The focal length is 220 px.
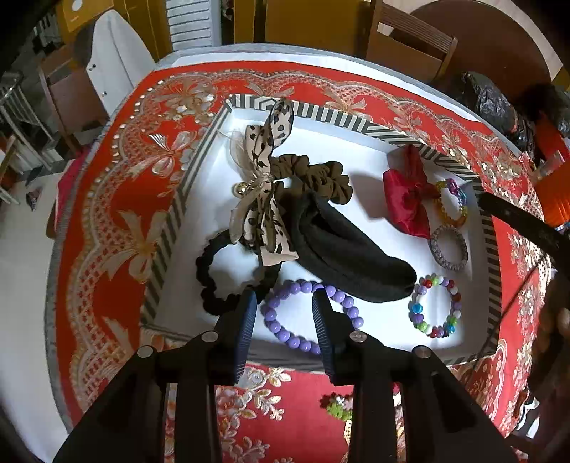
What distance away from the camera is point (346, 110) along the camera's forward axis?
252 millimetres

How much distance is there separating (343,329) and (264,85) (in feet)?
1.016

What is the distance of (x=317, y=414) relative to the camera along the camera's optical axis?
0.135 m

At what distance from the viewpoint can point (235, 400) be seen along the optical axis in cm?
13.4

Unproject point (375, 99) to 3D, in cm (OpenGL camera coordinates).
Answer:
(14.2, 22.0, -27.4)

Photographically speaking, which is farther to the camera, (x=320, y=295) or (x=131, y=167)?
(x=131, y=167)

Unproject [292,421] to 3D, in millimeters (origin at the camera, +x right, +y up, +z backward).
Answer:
(5, -146, -131)

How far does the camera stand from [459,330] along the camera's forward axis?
16.6 cm

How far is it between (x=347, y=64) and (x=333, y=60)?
2.6cm

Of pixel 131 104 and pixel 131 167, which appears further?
pixel 131 104

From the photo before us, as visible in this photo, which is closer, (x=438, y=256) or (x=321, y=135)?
(x=438, y=256)

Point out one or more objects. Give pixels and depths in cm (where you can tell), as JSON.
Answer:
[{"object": "leopard-print bow", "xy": [263, 177], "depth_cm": 17.3}, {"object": "black headband", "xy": [349, 249], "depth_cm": 14.2}, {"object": "olive scrunchie", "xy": [316, 175], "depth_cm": 18.4}, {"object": "multicolour bead bracelet", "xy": [434, 306]}, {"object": "red bow", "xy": [408, 198], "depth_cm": 17.7}, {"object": "black scrunchie", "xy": [228, 278], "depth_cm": 16.3}]

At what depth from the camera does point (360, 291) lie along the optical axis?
0.149 metres

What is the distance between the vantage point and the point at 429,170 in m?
0.227

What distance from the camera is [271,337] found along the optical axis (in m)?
0.152

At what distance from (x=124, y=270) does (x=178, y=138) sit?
152mm

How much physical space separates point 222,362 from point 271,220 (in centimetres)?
9.4

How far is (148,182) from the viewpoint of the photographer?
18.5 cm
